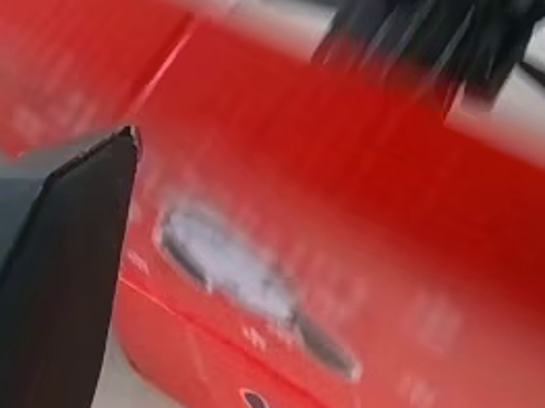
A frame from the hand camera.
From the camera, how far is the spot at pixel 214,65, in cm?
I'd say 17.0 cm.
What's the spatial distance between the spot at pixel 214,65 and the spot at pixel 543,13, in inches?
I get 3.3 in.
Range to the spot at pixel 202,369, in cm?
Estimated at 29.0 cm.
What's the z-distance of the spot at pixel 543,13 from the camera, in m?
0.191 m, roughly.
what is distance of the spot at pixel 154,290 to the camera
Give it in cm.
Around 25.2 cm.
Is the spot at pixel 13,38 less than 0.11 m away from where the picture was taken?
no
